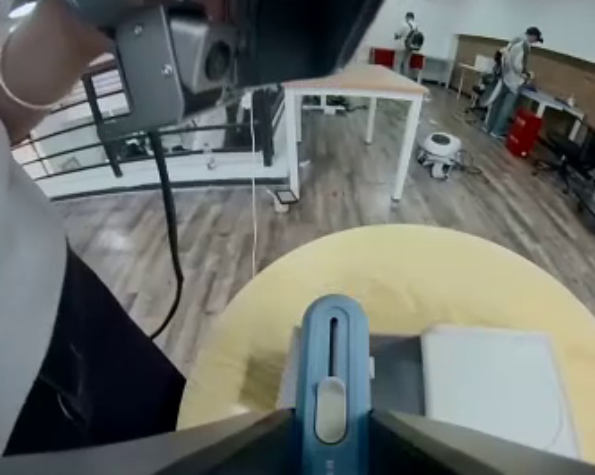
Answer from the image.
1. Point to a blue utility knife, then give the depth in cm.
column 327, row 386, 10 centimeters
